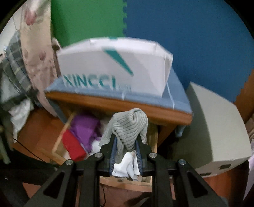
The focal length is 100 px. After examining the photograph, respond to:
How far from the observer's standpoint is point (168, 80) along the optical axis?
281 millimetres

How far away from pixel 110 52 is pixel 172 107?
0.171 metres

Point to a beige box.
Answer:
(219, 127)

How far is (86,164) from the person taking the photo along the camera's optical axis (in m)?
0.063

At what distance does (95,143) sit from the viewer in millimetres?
313

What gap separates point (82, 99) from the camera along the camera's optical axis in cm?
21.9

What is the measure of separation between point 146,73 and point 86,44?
28.6cm

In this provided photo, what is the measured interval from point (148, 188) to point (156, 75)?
0.956 ft

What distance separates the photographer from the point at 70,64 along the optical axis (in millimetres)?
190

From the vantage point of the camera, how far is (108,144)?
9.2cm

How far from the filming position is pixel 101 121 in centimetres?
38.1

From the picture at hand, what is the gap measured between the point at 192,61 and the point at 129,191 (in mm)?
830

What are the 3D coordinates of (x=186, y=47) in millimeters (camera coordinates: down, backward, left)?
(-343, -372, -333)

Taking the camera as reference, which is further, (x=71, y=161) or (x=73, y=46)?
(x=73, y=46)

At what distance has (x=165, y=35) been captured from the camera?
1.224 feet

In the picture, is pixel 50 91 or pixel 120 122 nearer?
pixel 120 122

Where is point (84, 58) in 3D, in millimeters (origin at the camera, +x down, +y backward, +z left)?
(-111, -176, 88)

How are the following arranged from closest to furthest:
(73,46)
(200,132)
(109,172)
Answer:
1. (109,172)
2. (73,46)
3. (200,132)

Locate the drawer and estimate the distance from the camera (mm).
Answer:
[125,184], 212 mm
